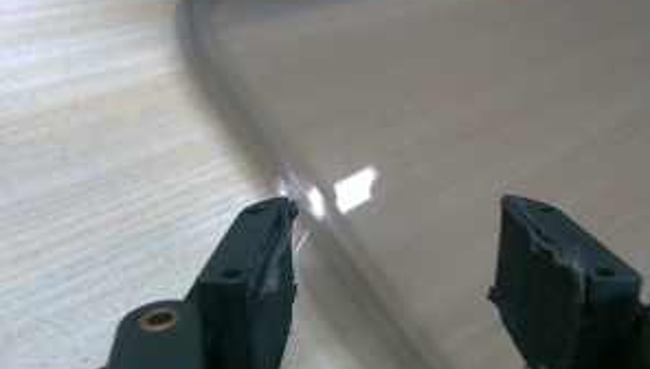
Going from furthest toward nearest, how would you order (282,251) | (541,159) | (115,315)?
(541,159) > (115,315) > (282,251)

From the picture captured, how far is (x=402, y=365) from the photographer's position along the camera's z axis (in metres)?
0.125

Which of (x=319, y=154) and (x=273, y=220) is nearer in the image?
(x=273, y=220)

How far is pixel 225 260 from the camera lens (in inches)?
3.06

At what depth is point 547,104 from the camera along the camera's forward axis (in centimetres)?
19.3

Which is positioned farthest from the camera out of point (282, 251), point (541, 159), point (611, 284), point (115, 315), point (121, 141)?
point (541, 159)

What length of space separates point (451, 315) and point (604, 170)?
99 mm

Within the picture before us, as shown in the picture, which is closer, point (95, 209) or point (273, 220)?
point (273, 220)

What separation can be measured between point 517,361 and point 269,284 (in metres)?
0.091

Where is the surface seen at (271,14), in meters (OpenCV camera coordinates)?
(-0.019, -0.061, 0.175)

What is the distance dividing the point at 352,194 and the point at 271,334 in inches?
2.85

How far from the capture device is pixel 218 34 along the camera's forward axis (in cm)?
16.4

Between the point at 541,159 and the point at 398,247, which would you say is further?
the point at 541,159

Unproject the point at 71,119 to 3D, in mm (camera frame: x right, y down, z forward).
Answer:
(-69, -18, 135)

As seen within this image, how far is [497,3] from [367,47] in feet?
0.266

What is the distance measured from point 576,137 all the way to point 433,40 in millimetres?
70

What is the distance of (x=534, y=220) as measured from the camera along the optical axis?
0.083m

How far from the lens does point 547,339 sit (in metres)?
0.074

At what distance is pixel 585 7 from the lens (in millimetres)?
238

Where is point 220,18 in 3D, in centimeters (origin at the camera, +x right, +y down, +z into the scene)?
(-3.5, -5.7, 16.7)

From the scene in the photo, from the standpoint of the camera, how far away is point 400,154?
15.9cm

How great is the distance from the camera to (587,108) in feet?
0.651

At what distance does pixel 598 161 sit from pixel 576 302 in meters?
0.141
